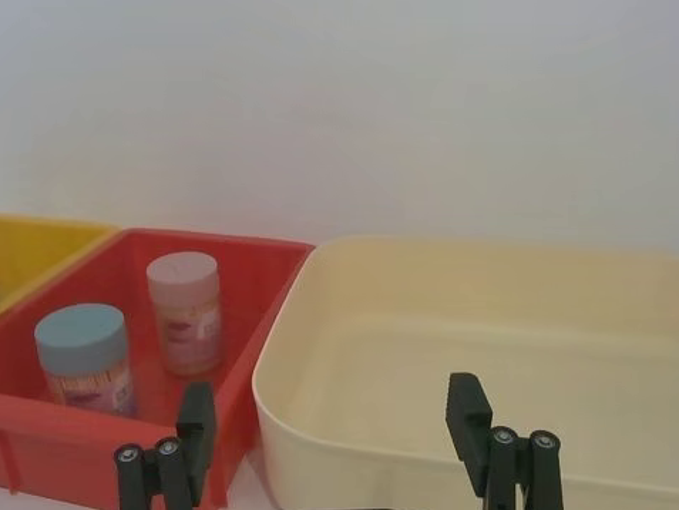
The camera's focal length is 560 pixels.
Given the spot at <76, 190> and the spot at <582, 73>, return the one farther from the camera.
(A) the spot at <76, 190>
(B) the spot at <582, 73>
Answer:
A
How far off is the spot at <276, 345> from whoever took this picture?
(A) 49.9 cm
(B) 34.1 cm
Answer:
B
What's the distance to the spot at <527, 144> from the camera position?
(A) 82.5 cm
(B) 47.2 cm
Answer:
B
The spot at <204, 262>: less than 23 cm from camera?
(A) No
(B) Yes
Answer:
A
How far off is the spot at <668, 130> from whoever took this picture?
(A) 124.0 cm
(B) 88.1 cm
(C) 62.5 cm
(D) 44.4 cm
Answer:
D
